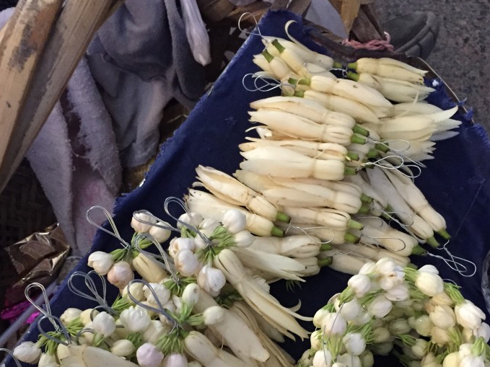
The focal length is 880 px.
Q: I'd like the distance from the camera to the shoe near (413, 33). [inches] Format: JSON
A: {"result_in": 27.6}
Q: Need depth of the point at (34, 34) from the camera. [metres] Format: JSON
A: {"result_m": 0.416}
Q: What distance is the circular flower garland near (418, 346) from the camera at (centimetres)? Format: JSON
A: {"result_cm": 48.2}
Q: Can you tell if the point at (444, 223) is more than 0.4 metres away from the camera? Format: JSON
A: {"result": true}
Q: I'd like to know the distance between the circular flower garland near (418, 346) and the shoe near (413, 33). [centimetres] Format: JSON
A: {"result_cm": 32.6}
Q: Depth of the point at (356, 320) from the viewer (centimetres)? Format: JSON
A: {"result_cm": 46.0}
